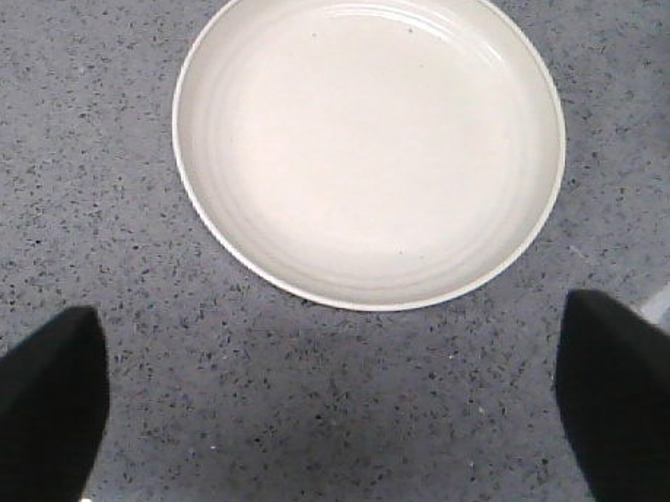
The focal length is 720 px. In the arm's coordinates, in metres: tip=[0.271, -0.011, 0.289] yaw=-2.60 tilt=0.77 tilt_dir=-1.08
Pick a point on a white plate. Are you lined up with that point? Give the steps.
White plate: pixel (368, 123)
Where the gripper would land if lowered straight down: (293, 418)
Offset right in the picture ≈ 0.037 m
Offset up in the picture ≈ 0.146 m
Picture right, in the arm's axes = (cos(yaw), sin(yaw)) = (cos(-2.60), sin(-2.60)) = (-0.857, -0.516)
Picture up, in the arm's axes = (-sin(yaw), cos(yaw)) = (0.516, -0.857)
Move = offset right × picture right + offset up × picture up = 0.037 × (-0.857, -0.516) + 0.146 × (0.516, -0.857) = (0.044, -0.144) m
Target = tip + move = (0.271, -0.011) + (0.044, -0.144) = (0.315, -0.155) m
Length of the move = √(0.044² + (-0.144)²) = 0.151 m
Lined up (within 0.02 m)? 0.151 ≥ 0.02, so no
